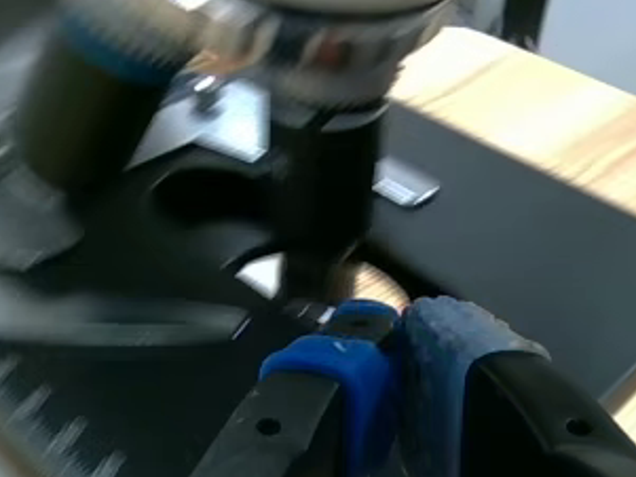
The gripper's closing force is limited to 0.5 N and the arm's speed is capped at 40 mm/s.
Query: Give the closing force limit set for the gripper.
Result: The gripper's closing force limit is 0.5 N.
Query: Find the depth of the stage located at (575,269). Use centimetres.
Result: 17.1cm.
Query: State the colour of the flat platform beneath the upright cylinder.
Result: The flat platform is black.
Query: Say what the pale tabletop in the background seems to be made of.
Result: Light-coloured wood.
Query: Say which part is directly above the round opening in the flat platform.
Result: A dark microscope objective lens is directly above the round opening.
